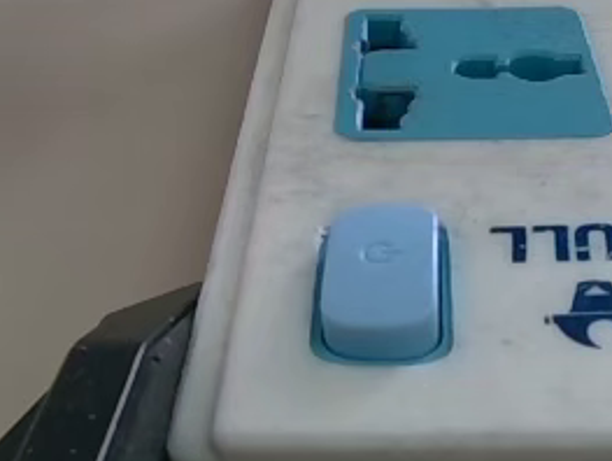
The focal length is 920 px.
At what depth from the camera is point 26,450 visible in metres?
0.07

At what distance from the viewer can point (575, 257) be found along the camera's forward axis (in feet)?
0.29

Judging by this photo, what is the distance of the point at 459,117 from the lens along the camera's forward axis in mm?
109

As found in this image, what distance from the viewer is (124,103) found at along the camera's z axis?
7.25 inches

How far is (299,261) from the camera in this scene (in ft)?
0.30

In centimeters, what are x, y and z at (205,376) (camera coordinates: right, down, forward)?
(-0.9, 1.3, 8.3)

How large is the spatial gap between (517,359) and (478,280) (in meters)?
0.01

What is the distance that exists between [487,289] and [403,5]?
0.200 feet

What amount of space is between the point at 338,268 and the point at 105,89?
0.12 m

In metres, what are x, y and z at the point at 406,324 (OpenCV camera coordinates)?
(0.009, 0.008, 0.079)

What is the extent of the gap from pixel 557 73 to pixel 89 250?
7.8 centimetres

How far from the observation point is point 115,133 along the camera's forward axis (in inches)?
6.90

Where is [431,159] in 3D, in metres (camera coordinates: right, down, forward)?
(0.014, -0.008, 0.103)

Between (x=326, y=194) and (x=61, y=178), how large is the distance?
80 millimetres

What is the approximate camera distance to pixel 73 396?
7.5 cm

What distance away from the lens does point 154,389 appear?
7.9 centimetres

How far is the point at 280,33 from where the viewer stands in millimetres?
136

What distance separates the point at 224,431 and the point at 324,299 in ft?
0.05
